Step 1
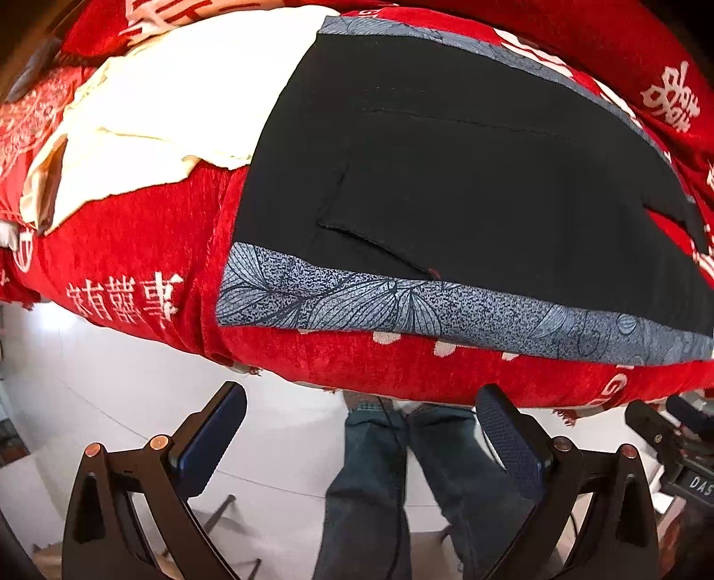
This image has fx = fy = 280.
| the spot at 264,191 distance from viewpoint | 162 mm |
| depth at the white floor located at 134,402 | 710 mm |
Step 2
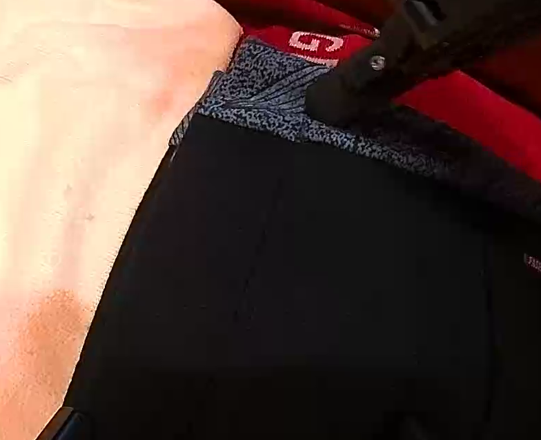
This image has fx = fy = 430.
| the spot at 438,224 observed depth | 139 mm |
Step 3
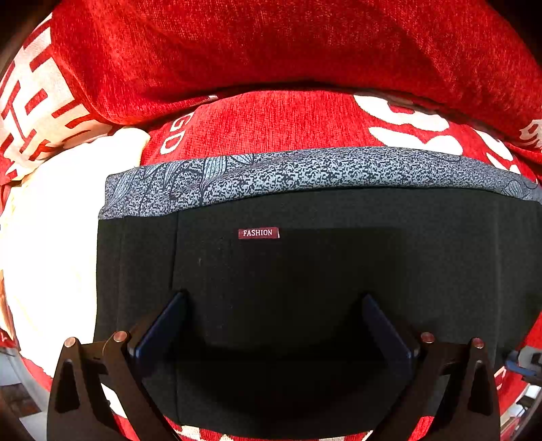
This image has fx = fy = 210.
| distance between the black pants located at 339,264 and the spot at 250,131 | 134 mm |
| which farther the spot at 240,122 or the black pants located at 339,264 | the spot at 240,122 |
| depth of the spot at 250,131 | 169 mm |
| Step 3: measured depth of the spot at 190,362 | 100 mm |
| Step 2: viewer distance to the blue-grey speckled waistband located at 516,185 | 151 mm |
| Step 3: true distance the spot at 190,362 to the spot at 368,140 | 219 mm |
